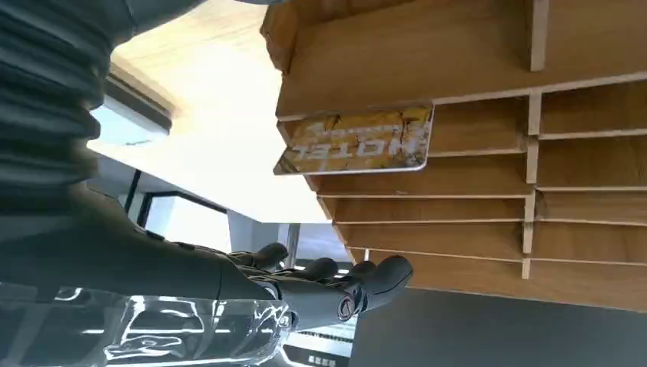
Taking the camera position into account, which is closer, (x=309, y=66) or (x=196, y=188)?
(x=309, y=66)

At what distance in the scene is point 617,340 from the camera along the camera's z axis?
224mm

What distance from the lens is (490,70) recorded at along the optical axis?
0.107 metres

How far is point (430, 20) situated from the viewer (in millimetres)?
125

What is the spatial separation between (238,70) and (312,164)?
161 mm

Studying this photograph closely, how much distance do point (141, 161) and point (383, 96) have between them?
42.9 centimetres

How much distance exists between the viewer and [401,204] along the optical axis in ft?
0.579

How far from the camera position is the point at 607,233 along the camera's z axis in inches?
5.94

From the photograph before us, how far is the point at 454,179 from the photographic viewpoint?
0.484ft

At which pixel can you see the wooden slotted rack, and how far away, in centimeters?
(475, 61), 11.1 centimeters

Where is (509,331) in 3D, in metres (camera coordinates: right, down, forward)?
(0.140, 0.111, 0.246)

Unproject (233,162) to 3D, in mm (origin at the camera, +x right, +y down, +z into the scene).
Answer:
(-113, -26, 421)

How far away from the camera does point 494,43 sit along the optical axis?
0.111m

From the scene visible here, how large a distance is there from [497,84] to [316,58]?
2.89 inches

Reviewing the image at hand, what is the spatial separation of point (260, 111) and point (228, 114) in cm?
3.4

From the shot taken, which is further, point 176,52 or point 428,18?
point 176,52

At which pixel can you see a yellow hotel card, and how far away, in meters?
(356,141), 0.113 meters

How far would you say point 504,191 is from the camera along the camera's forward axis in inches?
5.39

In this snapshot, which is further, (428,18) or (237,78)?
(237,78)
